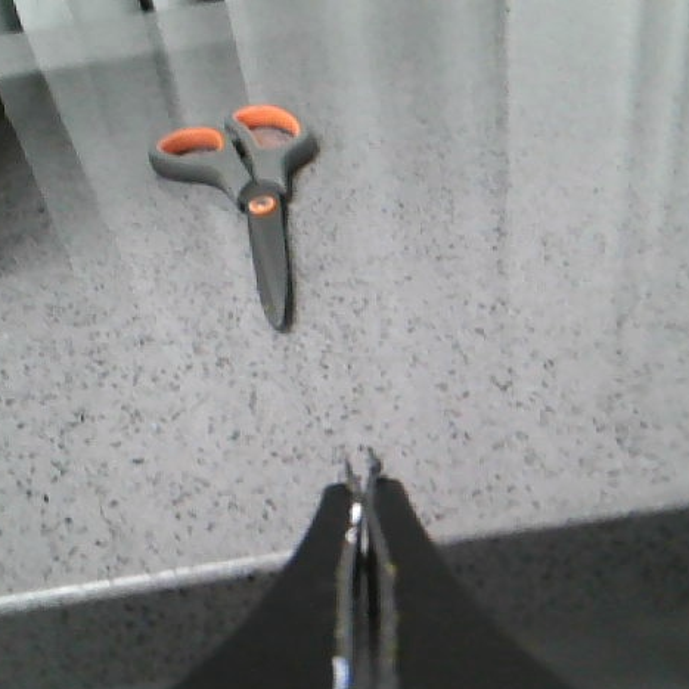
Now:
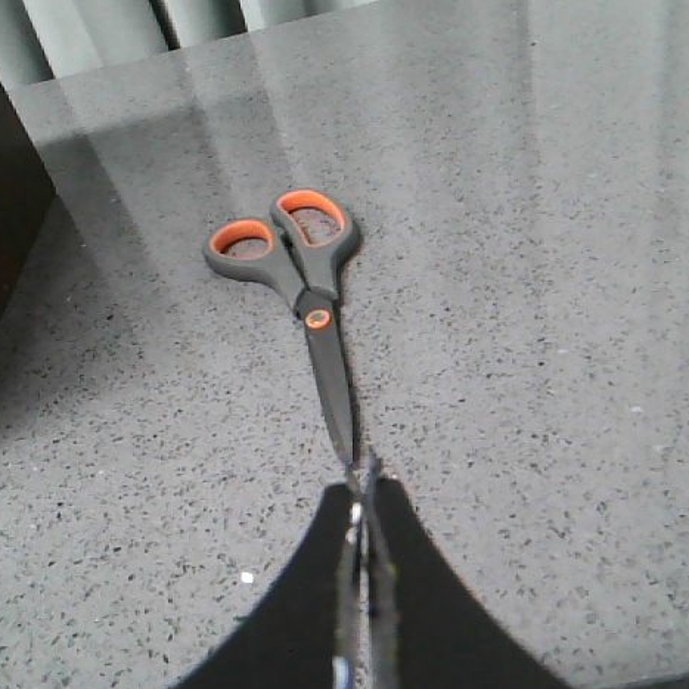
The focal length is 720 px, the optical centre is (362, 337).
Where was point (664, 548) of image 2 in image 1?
[614, 398]
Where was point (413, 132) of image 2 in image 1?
[381, 71]
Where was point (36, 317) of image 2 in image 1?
out of view
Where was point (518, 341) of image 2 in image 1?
[472, 230]
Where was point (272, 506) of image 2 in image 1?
[190, 365]
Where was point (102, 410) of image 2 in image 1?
[17, 285]
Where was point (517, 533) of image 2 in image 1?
[455, 386]
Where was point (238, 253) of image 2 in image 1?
[186, 160]
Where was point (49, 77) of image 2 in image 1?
[17, 29]
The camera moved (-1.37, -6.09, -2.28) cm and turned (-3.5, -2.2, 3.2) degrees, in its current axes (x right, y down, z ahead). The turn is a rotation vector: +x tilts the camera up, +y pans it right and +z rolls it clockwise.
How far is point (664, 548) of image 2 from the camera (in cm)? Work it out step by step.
Match in image 1: (614, 398)
Lens distortion: small
Without the rotation = (614, 398) rotated by (3.5, 2.2, -3.2) degrees = (647, 339)
Disparity in y = 339 − 548 = -209 px
Pixels from centre = 339 − 337 = 2 px
Depth = (focal length × move down − pixels from centre × move ahead) / disparity = (720 × (-6.09) − 2 × (-2.28)) / (-209) = (-4384.8 − (-4.56)) / (-209) = -4380.24 / (-209) = 21.0 cm
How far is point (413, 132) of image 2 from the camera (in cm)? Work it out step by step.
Match in image 1: (381, 71)
Lens distortion: small
Without the rotation = (381, 71) rotated by (3.5, 2.2, -3.2) degrees = (393, 18)
Disparity in y = 18 − 132 = -114 px
Pixels from centre = 18 − 337 = -319 px
Depth = (focal length × move down − pixels from centre × move ahead) / disparity = (720 × (-6.09) − (-319) × (-2.28)) / (-114) = (-4384.8 − 727.32) / (-114) = -5112.12 / (-114) = 44.8 cm
